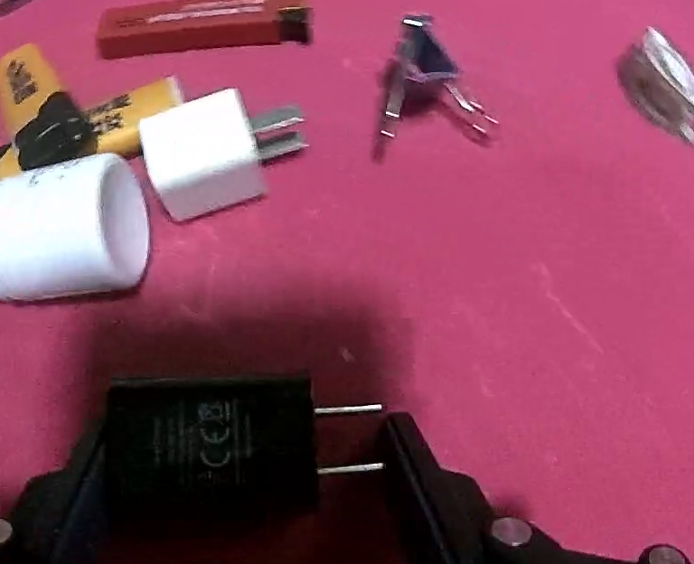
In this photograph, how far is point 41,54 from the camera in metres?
0.17

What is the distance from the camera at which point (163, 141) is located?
5.57 inches

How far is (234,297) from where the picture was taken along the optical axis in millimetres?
155

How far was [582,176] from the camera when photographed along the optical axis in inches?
6.57

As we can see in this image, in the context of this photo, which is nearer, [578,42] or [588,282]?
[588,282]

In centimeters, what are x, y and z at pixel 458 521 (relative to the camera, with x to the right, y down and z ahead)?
(1.9, 3.8, 8.3)

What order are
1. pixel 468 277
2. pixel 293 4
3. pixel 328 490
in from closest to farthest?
pixel 328 490, pixel 468 277, pixel 293 4

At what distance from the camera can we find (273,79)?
182 mm

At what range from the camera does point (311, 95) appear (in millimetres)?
179

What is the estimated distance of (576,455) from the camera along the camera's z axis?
0.456ft

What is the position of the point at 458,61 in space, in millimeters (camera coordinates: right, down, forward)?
(41, -76, 183)

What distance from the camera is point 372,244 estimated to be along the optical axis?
0.16 m

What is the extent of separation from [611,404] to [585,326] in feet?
0.08

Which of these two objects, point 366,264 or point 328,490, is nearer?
point 328,490

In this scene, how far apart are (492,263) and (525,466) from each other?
5.8 cm

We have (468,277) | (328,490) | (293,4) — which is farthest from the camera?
(293,4)

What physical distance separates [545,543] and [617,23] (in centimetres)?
20.1

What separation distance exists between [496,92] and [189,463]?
151 millimetres

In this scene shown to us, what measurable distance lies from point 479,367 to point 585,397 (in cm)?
3.3

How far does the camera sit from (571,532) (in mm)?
132

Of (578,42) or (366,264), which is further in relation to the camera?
(578,42)

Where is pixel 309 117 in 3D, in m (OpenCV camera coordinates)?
(-0.011, -0.054, 0.176)

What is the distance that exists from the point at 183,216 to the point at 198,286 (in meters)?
0.02
